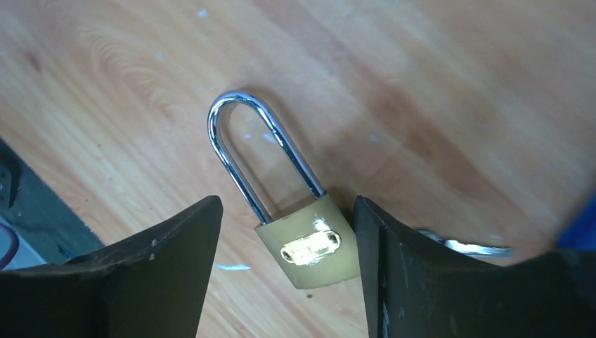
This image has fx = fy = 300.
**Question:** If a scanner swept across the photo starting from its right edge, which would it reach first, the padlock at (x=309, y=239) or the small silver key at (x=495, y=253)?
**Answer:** the small silver key

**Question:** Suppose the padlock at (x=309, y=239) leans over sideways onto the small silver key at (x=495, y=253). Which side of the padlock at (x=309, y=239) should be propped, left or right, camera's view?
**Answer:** right

